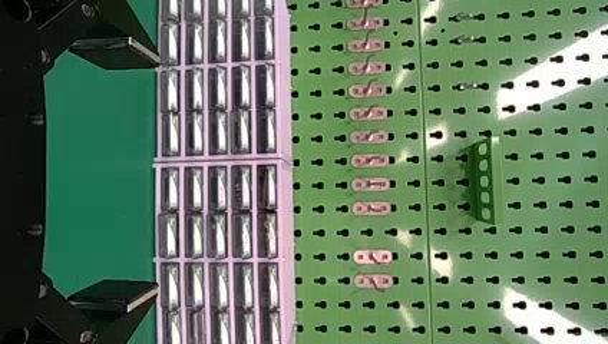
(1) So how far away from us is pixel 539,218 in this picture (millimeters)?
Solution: Around 610 millimeters.
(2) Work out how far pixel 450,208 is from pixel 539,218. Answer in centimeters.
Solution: Around 17.3 centimeters, point to point.
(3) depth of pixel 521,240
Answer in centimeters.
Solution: I'd estimate 61.1 centimeters.
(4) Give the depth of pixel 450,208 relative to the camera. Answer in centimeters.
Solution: Close to 62.7 centimeters.
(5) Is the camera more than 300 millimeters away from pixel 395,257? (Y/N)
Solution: Y
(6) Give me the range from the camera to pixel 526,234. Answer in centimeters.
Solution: I'd say 61.1 centimeters.
